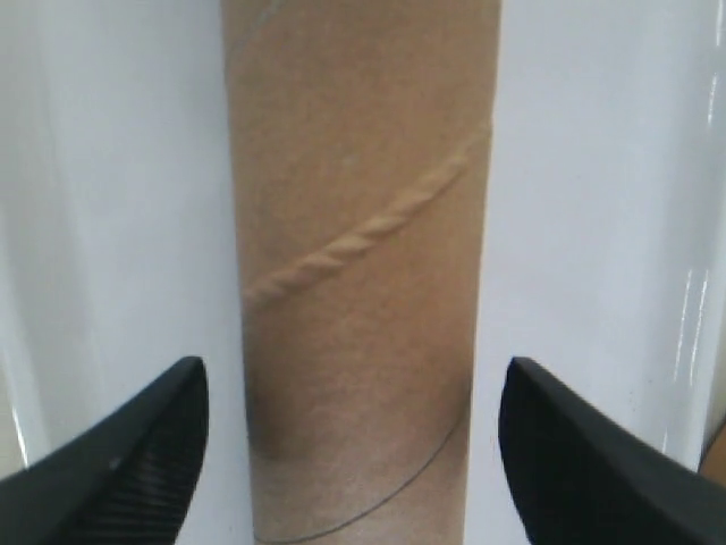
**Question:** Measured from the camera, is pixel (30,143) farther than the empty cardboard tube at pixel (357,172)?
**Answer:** Yes

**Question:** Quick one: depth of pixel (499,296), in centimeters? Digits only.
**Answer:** 16.4

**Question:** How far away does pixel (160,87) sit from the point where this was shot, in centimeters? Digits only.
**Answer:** 13.2

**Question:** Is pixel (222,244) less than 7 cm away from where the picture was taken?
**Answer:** No

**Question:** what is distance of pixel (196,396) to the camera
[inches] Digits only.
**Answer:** 4.0

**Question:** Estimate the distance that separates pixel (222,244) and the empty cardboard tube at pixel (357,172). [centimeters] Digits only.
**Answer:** 7.0

